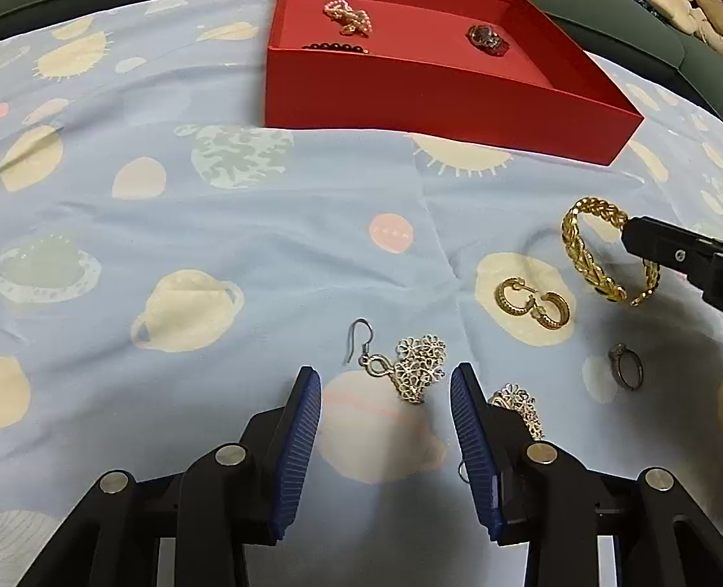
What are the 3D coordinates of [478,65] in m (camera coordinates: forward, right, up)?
(0.289, 0.096, 0.191)

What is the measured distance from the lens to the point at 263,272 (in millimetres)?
158

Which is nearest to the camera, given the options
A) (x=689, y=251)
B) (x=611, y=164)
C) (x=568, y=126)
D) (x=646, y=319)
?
(x=689, y=251)

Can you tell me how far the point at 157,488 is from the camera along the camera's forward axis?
74mm

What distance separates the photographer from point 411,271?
0.557 feet

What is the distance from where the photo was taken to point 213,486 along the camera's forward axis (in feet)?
0.229

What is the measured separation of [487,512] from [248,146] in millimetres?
189

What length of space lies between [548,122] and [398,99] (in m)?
0.095

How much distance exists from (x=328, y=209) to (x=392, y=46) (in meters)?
0.191

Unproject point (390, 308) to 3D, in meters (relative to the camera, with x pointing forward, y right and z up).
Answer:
(0.159, 0.011, -0.006)

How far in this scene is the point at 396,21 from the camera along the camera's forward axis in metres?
0.311

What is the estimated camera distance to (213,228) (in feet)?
0.542

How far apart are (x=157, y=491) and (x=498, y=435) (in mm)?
79

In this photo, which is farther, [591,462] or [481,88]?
[481,88]

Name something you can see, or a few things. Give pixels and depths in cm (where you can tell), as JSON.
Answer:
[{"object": "ring", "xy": [626, 366]}, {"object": "silver flower earring", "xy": [418, 366], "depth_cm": 14.9}, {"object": "bracelet", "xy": [583, 256]}]

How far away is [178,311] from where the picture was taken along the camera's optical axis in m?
0.142

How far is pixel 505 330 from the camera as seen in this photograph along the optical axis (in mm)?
162

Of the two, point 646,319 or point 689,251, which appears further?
point 646,319
